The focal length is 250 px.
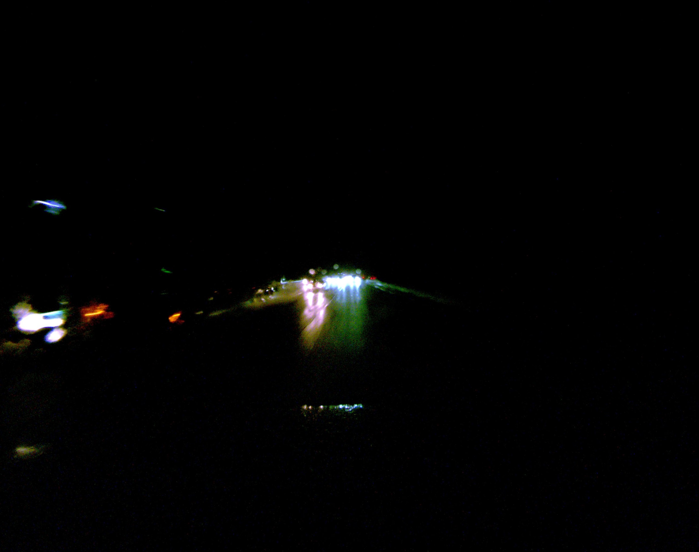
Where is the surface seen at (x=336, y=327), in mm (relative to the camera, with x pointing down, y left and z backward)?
(1605, 470, -8031)

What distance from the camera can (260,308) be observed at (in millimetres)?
14297

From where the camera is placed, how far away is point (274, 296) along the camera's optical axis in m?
19.0

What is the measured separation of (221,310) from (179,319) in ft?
11.0

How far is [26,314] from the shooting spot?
209 inches

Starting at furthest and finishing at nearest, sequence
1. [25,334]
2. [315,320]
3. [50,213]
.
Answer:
1. [315,320]
2. [50,213]
3. [25,334]

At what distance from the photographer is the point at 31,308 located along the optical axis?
205 inches

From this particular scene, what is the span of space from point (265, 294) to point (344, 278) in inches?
1970

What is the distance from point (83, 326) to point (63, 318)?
1.24ft

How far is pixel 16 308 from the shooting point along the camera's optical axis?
547 cm

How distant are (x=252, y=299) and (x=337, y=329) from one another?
30.4 feet

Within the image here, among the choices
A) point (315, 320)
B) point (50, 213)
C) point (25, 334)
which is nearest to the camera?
point (25, 334)

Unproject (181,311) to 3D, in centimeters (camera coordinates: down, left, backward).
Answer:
(116, 603, -876)

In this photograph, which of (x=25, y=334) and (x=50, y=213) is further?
(x=50, y=213)

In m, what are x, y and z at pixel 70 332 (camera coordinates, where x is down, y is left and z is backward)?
(1.17, 6.13, -5.36)

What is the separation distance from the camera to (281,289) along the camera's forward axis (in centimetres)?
2140

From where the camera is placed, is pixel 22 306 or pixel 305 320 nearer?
pixel 22 306

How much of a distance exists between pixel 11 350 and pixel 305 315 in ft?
25.1

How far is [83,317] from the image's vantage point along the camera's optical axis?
18.3ft

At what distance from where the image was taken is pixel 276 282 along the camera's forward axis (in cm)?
1957

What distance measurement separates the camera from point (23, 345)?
5.26m

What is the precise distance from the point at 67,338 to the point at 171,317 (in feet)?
9.59
